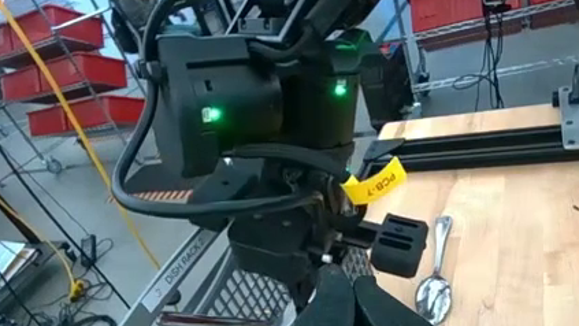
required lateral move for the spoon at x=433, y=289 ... right
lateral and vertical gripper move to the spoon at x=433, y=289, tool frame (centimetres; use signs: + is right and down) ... [12.0, 19.3]
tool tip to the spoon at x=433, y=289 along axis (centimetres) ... 34.7
